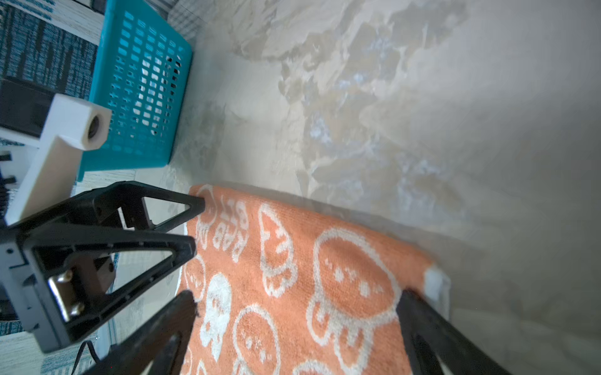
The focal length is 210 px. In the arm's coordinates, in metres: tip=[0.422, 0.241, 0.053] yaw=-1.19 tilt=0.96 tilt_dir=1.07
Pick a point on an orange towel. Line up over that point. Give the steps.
Orange towel: pixel (297, 280)
Spot straight below the gripper: (337, 289)
Gap right in the picture ~ -0.030 m
Gap up in the picture ~ 0.000 m
Picture right, in the arm's axes = (cos(yaw), sin(yaw)) = (cos(-1.19), sin(-1.19)) = (0.372, -0.928)
Picture up, in the arm's axes = (-sin(yaw), cos(yaw)) = (0.928, 0.372)
Move = gap right * picture right + gap up * picture up = -0.030 * (0.372, -0.928) + 0.000 * (0.928, 0.372) = (-0.011, 0.028) m
Goal = tip + move = (0.422, 0.241) + (-0.011, 0.028) = (0.411, 0.269) m
Length of the move = sqrt((-0.011)**2 + 0.028**2) = 0.030 m
Lined up already (within 0.02 m)? 0.030 >= 0.02, so no
